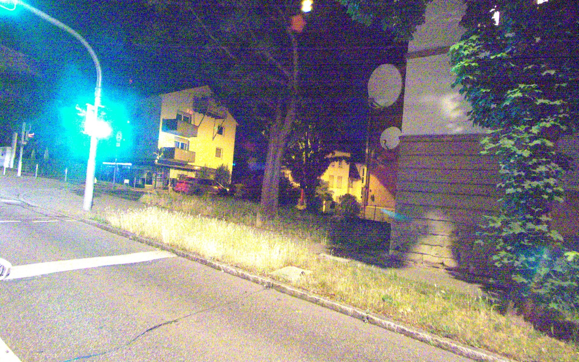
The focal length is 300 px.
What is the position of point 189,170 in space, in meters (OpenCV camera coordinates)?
(-11.14, -1.95, 32.77)

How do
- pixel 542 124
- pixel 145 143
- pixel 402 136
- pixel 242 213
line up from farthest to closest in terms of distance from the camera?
1. pixel 145 143
2. pixel 242 213
3. pixel 402 136
4. pixel 542 124

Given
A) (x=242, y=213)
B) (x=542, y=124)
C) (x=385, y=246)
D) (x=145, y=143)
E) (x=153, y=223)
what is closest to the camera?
(x=542, y=124)

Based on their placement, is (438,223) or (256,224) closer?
(438,223)

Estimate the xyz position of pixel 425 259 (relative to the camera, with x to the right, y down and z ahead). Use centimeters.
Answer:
(311, 156, 689)

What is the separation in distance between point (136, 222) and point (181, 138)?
26.0 metres

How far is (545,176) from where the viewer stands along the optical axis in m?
3.57

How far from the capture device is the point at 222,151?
1451 inches

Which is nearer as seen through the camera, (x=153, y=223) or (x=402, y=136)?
(x=153, y=223)

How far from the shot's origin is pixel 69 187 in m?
16.5

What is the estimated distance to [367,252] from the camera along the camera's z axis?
7.79 meters

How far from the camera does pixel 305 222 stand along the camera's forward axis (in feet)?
37.2

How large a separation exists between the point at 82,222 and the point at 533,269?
9.36 m

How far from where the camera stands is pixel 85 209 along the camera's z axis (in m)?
9.20

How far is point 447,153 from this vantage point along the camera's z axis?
22.3 ft

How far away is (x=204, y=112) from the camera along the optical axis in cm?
3264

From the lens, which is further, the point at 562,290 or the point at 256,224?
the point at 256,224

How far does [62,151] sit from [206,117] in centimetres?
1999

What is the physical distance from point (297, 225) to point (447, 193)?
511cm

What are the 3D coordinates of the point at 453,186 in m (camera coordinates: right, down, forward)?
(3.66, -0.06, 6.70)

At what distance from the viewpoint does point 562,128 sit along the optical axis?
144 inches

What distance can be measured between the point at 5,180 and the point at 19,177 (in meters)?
3.19

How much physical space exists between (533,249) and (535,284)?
0.42m
